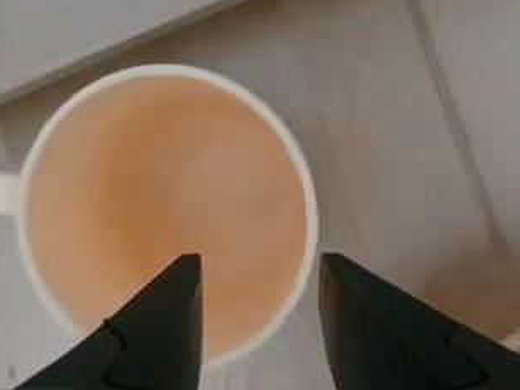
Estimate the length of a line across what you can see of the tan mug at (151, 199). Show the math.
True span ≈ 8.4 cm
Edges: (68, 102), (268, 336)
Span in the image = √((268 − 68)² + (336 − 102)²) = 308 px
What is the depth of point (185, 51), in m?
0.235
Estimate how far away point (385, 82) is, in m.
0.221
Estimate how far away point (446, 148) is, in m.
0.218
